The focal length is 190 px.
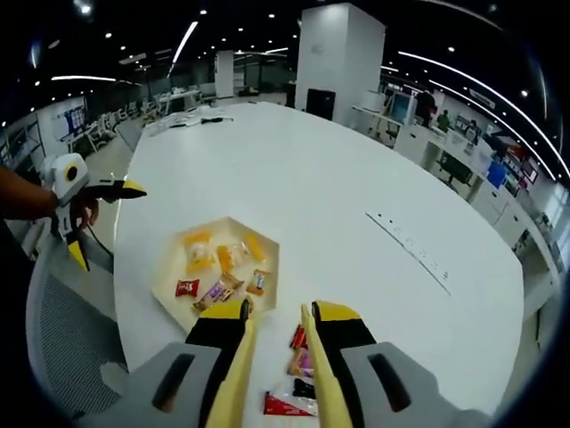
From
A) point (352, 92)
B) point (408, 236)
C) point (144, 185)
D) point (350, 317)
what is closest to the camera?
point (350, 317)

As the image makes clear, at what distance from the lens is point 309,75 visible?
7.609ft

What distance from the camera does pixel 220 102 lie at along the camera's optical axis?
14.010 ft

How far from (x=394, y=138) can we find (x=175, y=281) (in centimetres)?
349.2

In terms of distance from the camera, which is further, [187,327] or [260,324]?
[260,324]

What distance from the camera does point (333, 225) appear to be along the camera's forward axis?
396 mm

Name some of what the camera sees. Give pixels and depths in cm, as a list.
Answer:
- table (356, 178): 55.6 cm
- loose sweets (298, 370): 18.2 cm

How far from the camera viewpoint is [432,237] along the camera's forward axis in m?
0.381

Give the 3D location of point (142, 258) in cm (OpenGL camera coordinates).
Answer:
(-27.9, -7.7, -29.5)

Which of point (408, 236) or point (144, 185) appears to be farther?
point (144, 185)

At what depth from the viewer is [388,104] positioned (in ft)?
5.833

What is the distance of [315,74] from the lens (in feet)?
7.315

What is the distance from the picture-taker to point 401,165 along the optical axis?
0.698m

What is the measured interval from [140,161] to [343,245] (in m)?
0.821

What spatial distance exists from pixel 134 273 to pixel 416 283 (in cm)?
54.9

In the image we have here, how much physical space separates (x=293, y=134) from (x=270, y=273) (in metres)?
0.735

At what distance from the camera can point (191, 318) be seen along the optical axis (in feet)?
0.744

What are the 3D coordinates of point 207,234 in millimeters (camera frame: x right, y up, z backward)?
(-138, -27, -330)
